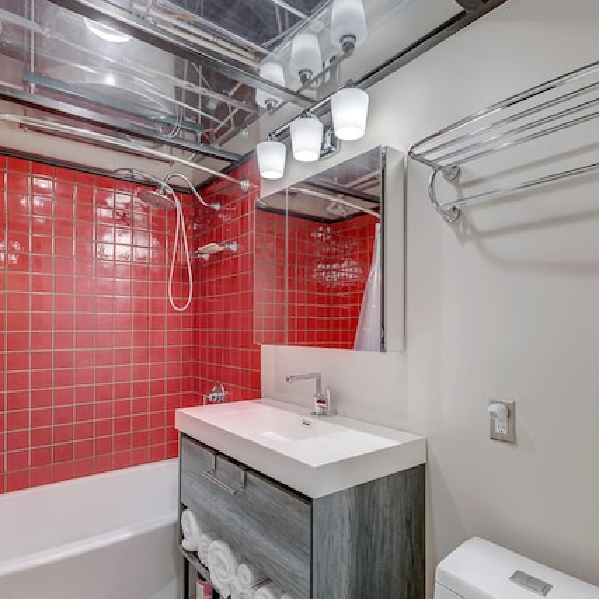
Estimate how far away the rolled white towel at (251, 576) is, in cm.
142.6
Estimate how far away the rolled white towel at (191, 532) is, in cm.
176.5
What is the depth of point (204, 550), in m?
1.667
